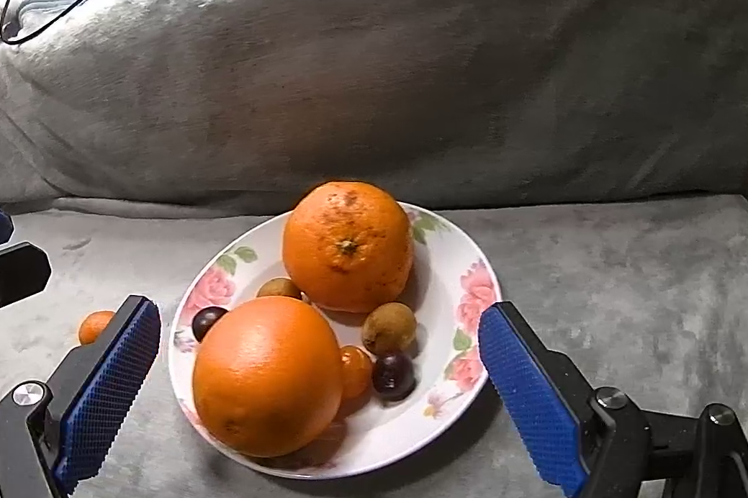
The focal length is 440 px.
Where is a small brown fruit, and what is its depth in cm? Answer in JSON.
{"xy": [391, 328], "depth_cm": 20.9}
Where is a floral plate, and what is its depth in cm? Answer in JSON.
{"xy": [455, 286], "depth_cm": 22.7}
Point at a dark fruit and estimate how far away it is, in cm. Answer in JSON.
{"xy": [394, 381], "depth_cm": 19.2}
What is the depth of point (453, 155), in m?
0.283
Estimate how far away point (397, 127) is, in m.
0.277
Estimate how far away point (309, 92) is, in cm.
27.2
